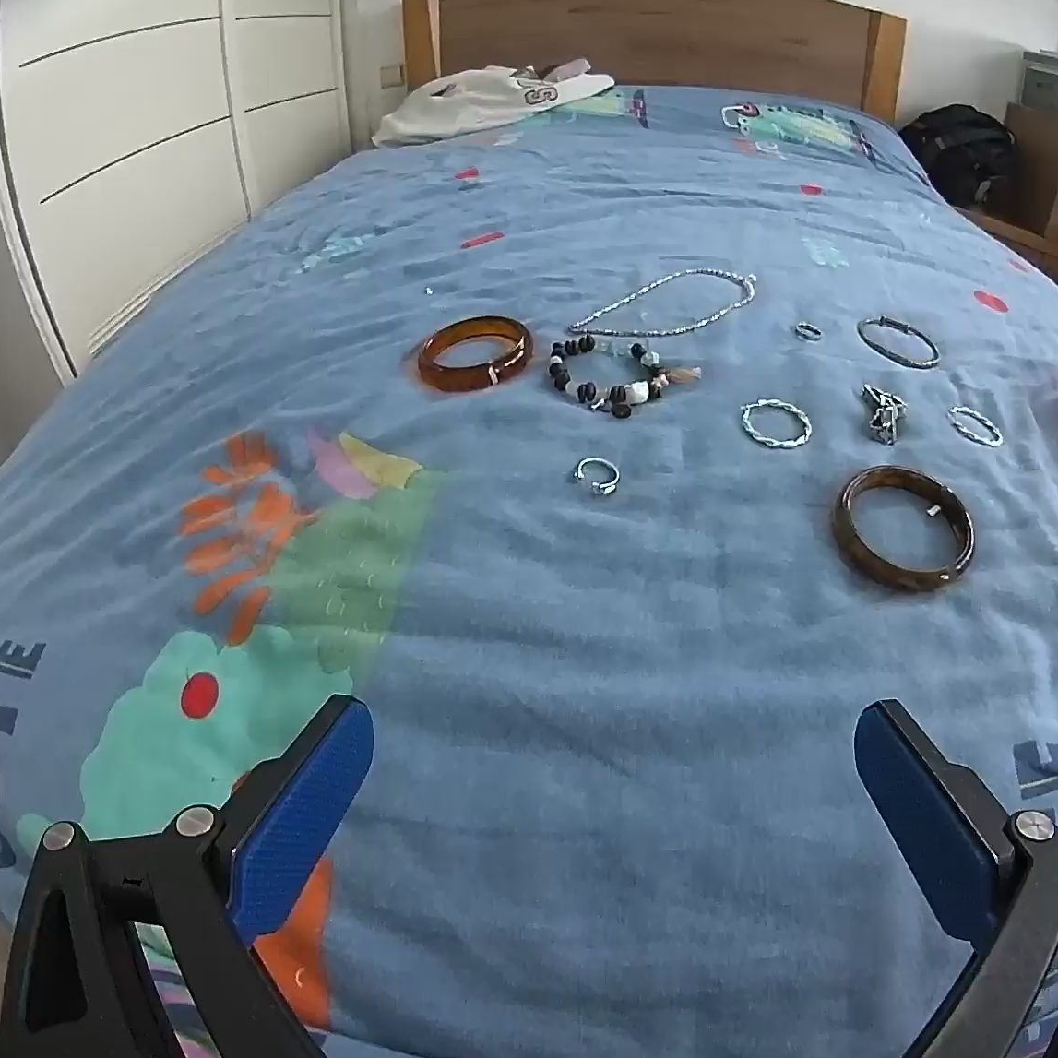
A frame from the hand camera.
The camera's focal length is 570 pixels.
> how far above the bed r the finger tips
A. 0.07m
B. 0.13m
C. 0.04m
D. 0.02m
A
